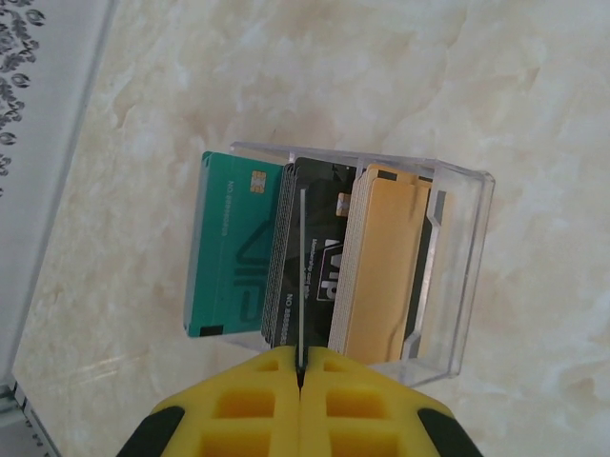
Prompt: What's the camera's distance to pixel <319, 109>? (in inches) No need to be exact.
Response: I'd say 9 in.

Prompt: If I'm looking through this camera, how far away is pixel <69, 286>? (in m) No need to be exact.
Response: The depth is 0.39 m.

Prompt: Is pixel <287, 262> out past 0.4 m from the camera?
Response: No.

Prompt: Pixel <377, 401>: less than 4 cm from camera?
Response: No.

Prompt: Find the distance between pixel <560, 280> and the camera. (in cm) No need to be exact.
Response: The camera is 17 cm from pixel <560, 280>.

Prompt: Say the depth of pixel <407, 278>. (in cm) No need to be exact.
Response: Approximately 18 cm.

